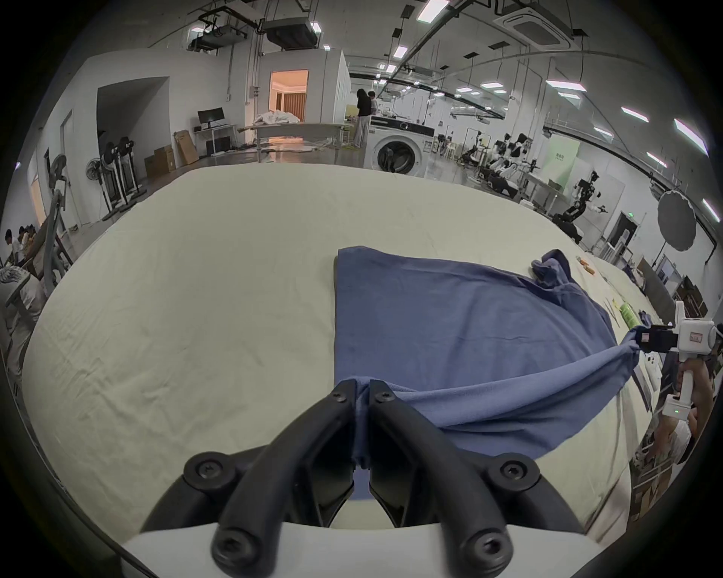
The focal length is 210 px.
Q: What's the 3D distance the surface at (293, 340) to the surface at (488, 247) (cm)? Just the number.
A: 46.9
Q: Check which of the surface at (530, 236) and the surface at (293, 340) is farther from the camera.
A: surface at (530, 236)
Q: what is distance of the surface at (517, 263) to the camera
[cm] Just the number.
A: 42.1
